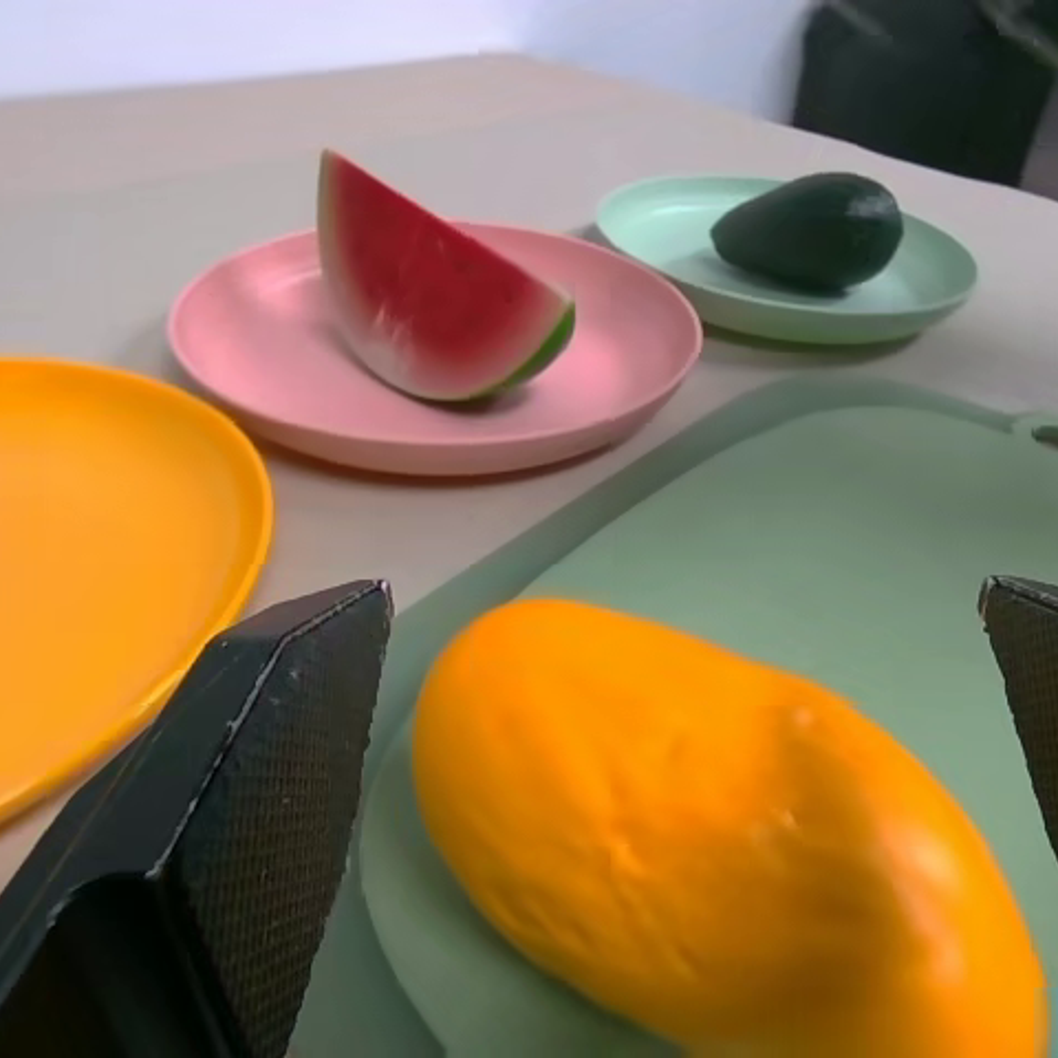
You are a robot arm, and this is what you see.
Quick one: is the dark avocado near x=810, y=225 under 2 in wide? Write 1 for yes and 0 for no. 0
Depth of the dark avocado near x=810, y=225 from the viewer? ~38.5 cm
